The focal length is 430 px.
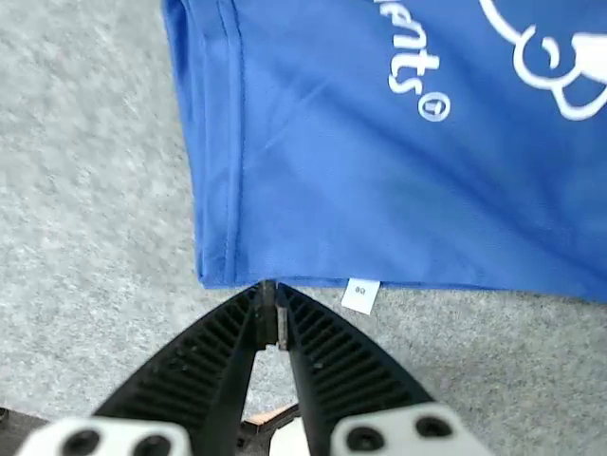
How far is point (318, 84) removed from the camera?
0.186 metres

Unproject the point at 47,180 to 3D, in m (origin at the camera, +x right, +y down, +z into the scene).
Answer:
(-0.116, -0.021, 0.205)

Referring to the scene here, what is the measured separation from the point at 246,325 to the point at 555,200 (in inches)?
6.31

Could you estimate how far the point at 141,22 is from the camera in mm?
183

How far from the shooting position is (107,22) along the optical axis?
18.3 cm

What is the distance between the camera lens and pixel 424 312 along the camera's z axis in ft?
0.709

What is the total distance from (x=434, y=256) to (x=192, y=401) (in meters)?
0.150

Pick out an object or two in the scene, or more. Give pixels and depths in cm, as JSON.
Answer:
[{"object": "stitched hem", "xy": [212, 142], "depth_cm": 19.6}, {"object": "small white label", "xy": [360, 294], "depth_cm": 21.5}]

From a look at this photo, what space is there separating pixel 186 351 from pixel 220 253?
0.371 feet

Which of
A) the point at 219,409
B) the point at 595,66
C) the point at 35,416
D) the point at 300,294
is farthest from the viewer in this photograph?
the point at 35,416

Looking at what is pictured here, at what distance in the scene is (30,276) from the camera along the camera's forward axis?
22.2 centimetres

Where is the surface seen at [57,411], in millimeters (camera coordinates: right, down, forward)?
(-134, 107, 247)

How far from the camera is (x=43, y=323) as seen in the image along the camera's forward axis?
0.230 metres

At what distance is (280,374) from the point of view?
230 millimetres

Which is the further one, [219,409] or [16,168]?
[16,168]

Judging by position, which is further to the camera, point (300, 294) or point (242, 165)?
point (242, 165)

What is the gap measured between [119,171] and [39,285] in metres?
0.078

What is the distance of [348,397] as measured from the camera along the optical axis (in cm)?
8.4
